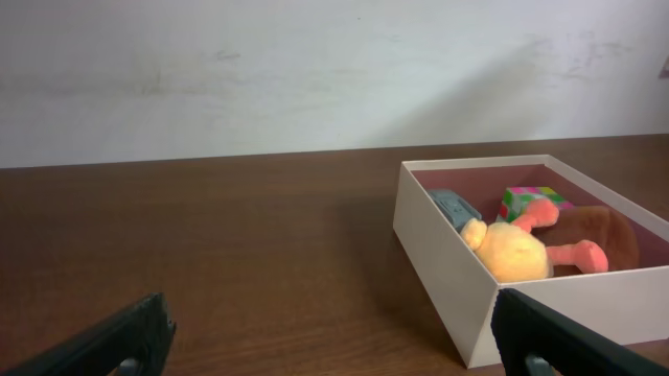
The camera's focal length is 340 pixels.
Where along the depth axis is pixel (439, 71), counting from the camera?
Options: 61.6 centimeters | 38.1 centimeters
61.6 centimeters

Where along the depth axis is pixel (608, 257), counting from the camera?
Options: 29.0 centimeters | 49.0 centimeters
29.0 centimeters

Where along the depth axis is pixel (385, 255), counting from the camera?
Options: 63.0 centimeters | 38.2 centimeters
38.2 centimeters

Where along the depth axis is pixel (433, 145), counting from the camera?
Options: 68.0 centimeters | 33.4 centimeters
68.0 centimeters

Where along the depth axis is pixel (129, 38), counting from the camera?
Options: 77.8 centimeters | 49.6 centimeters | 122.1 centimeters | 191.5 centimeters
49.6 centimeters

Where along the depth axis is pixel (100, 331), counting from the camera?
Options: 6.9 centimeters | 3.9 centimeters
6.9 centimeters

